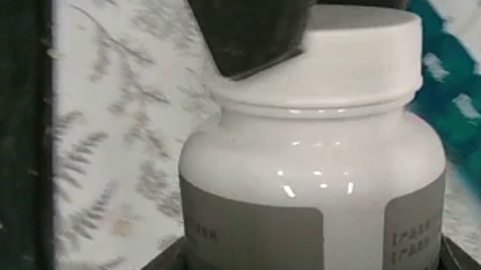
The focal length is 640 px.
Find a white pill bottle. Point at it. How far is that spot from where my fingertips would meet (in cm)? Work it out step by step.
Where the fingertips would meet: at (317, 250), depth ≈ 14.9 cm
White pill bottle: at (313, 181), depth ≈ 9.9 cm
Ahead = object depth - fingertip depth = 9.9 - 14.9 = -5.0 cm
Right of the fingertips ≈ 0.0 cm
Down from the fingertips ≈ -1.7 cm
Total distance = sqrt(ahead^2 + right^2 + down^2) = sqrt((-5.0)^2 + 0.0^2 + (-1.7)^2) = 5.3 cm
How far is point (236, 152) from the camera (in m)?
0.103
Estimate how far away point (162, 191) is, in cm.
35.1
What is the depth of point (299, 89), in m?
0.097
